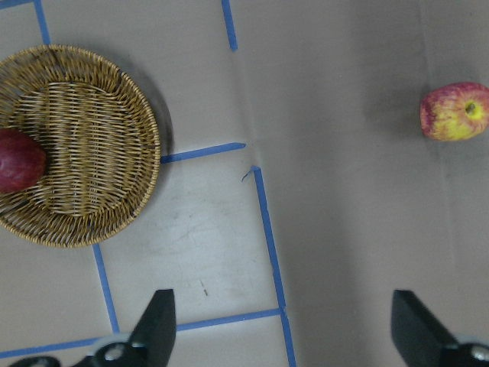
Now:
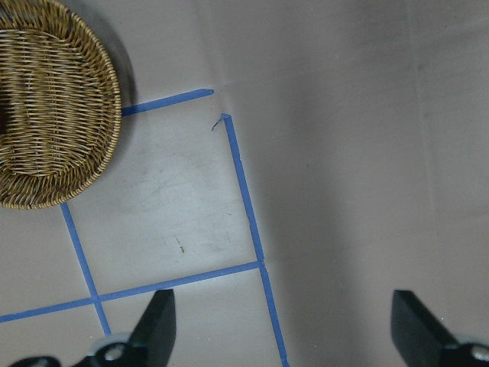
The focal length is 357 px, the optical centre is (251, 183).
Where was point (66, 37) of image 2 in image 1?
[113, 92]
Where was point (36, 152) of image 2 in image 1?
[74, 193]
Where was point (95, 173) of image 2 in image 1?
[130, 216]
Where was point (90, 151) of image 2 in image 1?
[126, 194]
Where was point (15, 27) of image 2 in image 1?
[67, 80]
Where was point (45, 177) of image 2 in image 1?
[81, 217]
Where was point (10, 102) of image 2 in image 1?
[55, 146]
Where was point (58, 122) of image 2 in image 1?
[98, 167]
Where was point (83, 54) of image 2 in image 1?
[127, 107]
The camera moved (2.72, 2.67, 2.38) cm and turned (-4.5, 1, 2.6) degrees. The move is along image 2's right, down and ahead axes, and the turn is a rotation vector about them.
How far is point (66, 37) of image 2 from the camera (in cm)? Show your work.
Match in image 1: (113, 92)
Lens distortion: small
With the camera's turn undone = (113, 92) rotated by (4.5, -1, -2.6) degrees = (98, 67)
Shift in x = 98 - 66 = 32 px
Pixels from centre = 98 - 251 = -153 px
Depth = (focal length * move right - pixels from centre * move ahead) / shift = (357 * 2.72 - (-153) * 2.38) / 32 = (971.04 - (-364.14)) / 32 = 1335.18 / 32 = 41.7 cm
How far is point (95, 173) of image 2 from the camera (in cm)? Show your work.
Match in image 1: (130, 216)
Lens distortion: small
With the camera's turn undone = (130, 216) rotated by (4.5, -1, -2.6) degrees = (125, 194)
Shift in x = 125 - 95 = 30 px
Pixels from centre = 125 - 251 = -126 px
Depth = (focal length * move right - pixels from centre * move ahead) / shift = (357 * 2.72 - (-126) * 2.38) / 30 = (971.04 - (-299.88)) / 30 = 1270.92 / 30 = 42.4 cm
